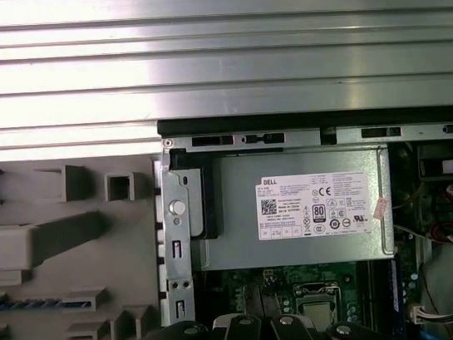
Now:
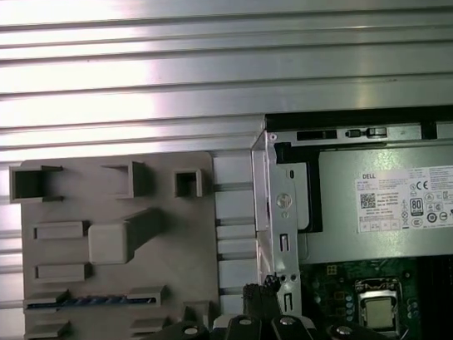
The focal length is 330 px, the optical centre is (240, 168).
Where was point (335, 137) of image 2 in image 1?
[231, 143]
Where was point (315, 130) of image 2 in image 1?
[211, 135]
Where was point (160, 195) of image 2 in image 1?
[99, 199]
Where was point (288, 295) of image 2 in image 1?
[181, 302]
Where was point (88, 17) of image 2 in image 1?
[29, 19]
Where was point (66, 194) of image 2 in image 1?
[7, 197]
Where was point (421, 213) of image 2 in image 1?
[324, 219]
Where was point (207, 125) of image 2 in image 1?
[148, 129]
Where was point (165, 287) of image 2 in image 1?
[105, 290]
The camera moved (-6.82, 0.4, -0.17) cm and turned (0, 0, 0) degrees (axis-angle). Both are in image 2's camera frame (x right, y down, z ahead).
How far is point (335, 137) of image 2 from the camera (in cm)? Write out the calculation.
Same point in image 1: (231, 143)
Lens distortion: small
Without the rotation = (231, 143) rotated by (0, 0, 0) degrees = (231, 143)
Disparity in x = 231 - 335 = -104 px
Pixels from centre = 231 - 240 = -9 px
Depth = (focal length * move right - pixels from centre * move ahead) / disparity = (330 * (-6.82) - (-9) * (-0.17)) / (-104) = (-2250.6 - 1.53) / (-104) = -2252.13 / (-104) = 21.7 cm
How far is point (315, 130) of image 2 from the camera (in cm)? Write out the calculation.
Same point in image 1: (211, 135)
Lens distortion: small
Without the rotation = (211, 135) rotated by (0, 0, 0) degrees = (211, 135)
Disparity in x = 211 - 315 = -104 px
Pixels from centre = 211 - 240 = -29 px
Depth = (focal length * move right - pixels from centre * move ahead) / disparity = (330 * (-6.82) - (-29) * (-0.17)) / (-104) = (-2250.6 - 4.93) / (-104) = -2255.53 / (-104) = 21.7 cm
